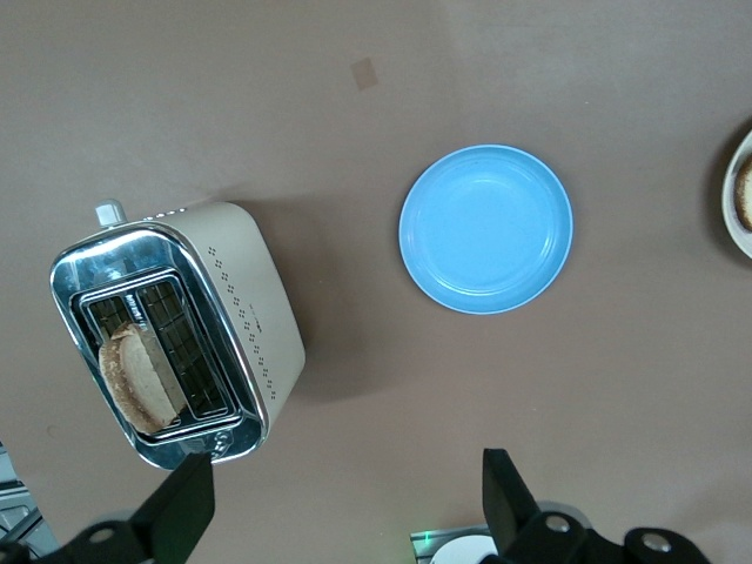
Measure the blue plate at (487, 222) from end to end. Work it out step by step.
Physical size: about 19.9 cm
Edges: (400, 229), (572, 229)
Size in the image = 572 - 400 = 172 px
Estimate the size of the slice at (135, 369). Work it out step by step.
Physical size: about 9.9 cm
Edges: (116, 330), (164, 428)
Size in the image = sqrt((164 - 116)^2 + (428 - 330)^2) = 109 px
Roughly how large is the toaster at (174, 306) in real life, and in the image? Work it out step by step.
Physical size: about 24.4 cm
Edges: (136, 221), (242, 455)
Size in the image = sqrt((242 - 136)^2 + (455 - 221)^2) = 257 px
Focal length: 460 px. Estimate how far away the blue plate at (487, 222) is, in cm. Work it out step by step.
Depth = focal length * physical size / size in the image = 460 * 19.9 / 172 = 53.2 cm
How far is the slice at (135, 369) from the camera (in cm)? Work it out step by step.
Depth = focal length * physical size / size in the image = 460 * 9.9 / 109 = 41.8 cm
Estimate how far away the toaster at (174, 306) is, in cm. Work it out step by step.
Depth = focal length * physical size / size in the image = 460 * 24.4 / 257 = 43.7 cm
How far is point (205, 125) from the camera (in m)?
0.537
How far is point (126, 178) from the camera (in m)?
0.563
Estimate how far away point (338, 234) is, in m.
0.563
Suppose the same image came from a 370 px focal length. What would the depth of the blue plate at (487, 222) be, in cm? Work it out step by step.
Depth = focal length * physical size / size in the image = 370 * 19.9 / 172 = 42.8 cm
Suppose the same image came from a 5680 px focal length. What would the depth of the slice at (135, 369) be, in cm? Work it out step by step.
Depth = focal length * physical size / size in the image = 5680 * 9.9 / 109 = 515.9 cm
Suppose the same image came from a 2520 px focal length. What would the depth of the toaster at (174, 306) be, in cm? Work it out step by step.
Depth = focal length * physical size / size in the image = 2520 * 24.4 / 257 = 239.3 cm
